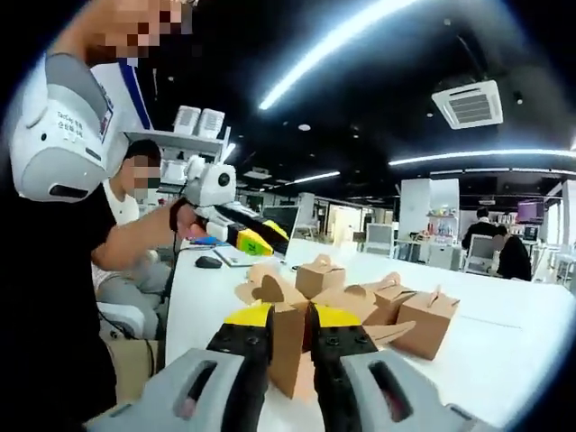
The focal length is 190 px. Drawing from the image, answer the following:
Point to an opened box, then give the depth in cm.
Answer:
(291,346), 14.7 cm

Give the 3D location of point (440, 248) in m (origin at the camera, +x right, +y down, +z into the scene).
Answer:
(2.383, 0.508, 2.247)

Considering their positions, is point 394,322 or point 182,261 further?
point 182,261

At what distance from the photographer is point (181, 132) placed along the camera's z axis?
1.944 meters

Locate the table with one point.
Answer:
(505, 351)

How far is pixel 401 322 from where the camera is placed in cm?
23.7

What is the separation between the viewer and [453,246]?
2069mm

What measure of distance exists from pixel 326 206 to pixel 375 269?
4.725 m

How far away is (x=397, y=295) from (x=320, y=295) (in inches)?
5.81

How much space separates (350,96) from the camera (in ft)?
7.169

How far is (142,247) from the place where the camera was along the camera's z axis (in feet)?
0.961

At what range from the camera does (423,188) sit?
402.8 cm

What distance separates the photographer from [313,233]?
541.0cm

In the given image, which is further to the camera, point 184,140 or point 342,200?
point 342,200

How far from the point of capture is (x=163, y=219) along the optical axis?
0.989 ft

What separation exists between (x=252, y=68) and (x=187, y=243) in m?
2.197

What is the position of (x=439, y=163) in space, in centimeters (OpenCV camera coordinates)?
(358.3, -125.4, 333.2)

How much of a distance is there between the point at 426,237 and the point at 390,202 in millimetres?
2560

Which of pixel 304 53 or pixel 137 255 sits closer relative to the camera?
pixel 137 255
